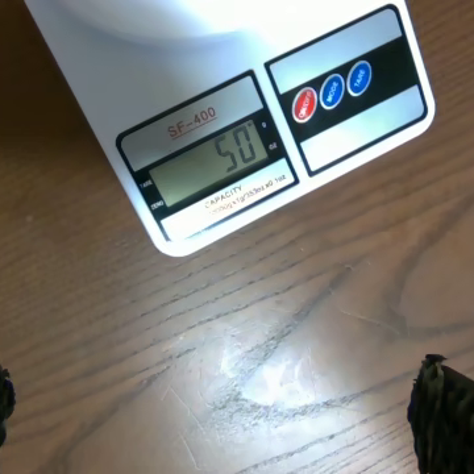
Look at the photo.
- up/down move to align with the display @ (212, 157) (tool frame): 2.1 centimeters up.
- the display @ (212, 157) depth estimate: 19.0 centimeters.
